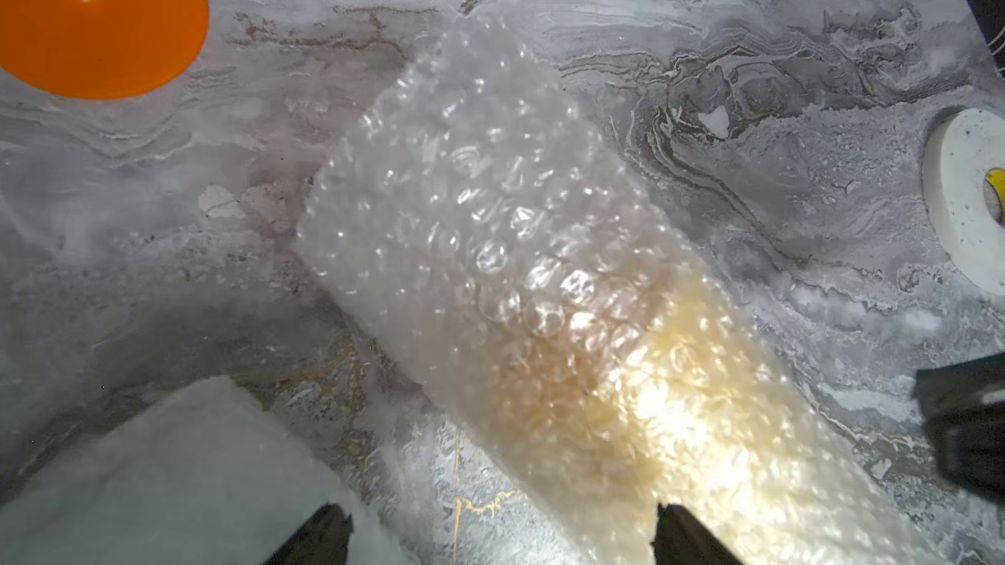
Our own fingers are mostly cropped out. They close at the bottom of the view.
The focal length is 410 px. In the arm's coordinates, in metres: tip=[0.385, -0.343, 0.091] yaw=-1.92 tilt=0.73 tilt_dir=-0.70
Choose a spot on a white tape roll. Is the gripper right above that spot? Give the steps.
White tape roll: pixel (989, 161)
Where the gripper would land: (453, 478)
Gap right in the image ≈ 0.368 m
Gap up in the image ≈ 0.180 m
Image right, in the arm's axes = (cos(yaw), sin(yaw)) = (cos(-1.92), sin(-1.92)) = (-0.342, -0.940)
Image up, in the arm's axes = (-sin(yaw), cos(yaw)) = (0.940, -0.342)
Move = gap right × image right + gap up × image up = 0.368 × (-0.342, -0.940) + 0.180 × (0.940, -0.342) = (0.043, -0.407) m
Goal = tip + move = (0.385, -0.343) + (0.043, -0.407) = (0.428, -0.750) m
Distance to move = √(0.043² + (-0.407)²) = 0.409 m
Lined up (within 0.02 m)? 0.409 ≥ 0.02, so no
